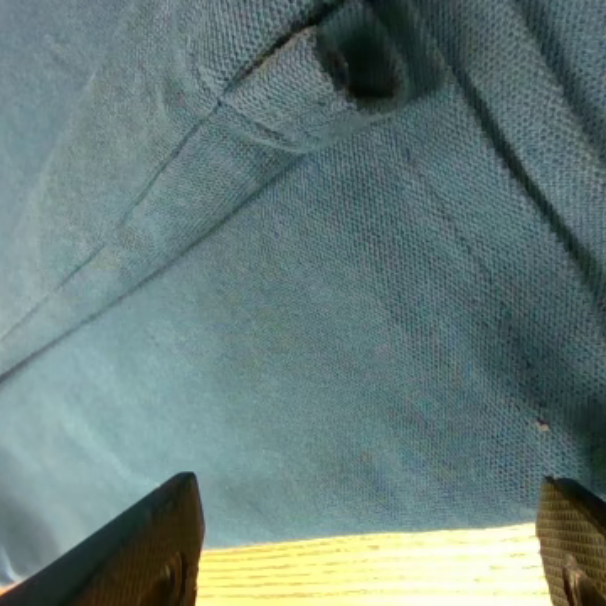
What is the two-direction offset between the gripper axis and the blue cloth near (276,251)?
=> 2.6 cm to the left, then 2.6 cm up
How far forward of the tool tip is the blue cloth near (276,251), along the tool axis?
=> approximately 5.7 cm
